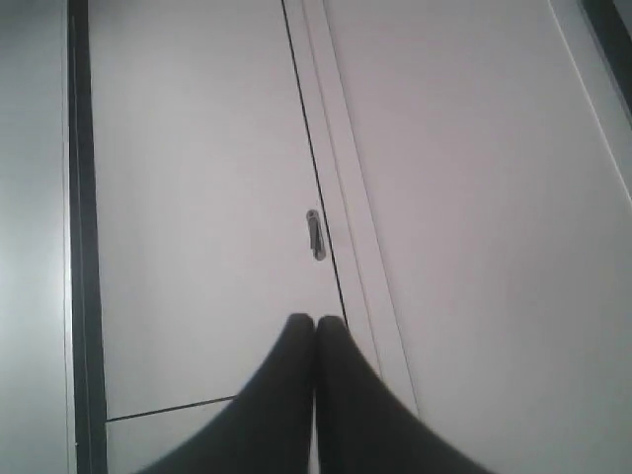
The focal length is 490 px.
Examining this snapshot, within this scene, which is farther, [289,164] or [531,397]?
[289,164]

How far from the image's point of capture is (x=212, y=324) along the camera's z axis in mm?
1349

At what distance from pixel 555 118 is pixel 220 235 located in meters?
0.967

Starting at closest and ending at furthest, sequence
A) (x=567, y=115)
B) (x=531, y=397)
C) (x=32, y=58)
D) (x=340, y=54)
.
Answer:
(x=531, y=397), (x=567, y=115), (x=340, y=54), (x=32, y=58)

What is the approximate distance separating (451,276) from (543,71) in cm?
62.1

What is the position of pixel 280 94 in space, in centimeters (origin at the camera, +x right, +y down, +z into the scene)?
(-10.1, -36.8, 146.3)

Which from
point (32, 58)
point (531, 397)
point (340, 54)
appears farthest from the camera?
point (32, 58)

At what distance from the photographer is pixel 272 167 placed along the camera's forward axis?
4.634 ft

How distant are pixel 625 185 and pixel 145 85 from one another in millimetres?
1404

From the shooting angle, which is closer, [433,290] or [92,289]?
[433,290]

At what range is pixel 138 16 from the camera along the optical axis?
164.7 cm

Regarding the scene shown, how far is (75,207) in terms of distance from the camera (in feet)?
4.918

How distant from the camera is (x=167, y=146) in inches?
59.24

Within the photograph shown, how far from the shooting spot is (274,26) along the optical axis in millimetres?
1523

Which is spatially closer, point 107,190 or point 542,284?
point 542,284

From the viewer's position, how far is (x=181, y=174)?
147.1 cm

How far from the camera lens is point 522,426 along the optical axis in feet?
3.716

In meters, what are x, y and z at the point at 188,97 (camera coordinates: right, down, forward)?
(-0.396, -0.374, 1.529)

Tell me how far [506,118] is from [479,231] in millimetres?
323

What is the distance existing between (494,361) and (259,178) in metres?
0.786

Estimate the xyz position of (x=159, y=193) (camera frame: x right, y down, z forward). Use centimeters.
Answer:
(-46.9, -7.1, 147.5)

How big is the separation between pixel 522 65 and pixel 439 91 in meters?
0.231

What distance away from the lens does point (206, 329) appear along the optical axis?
4.434 feet
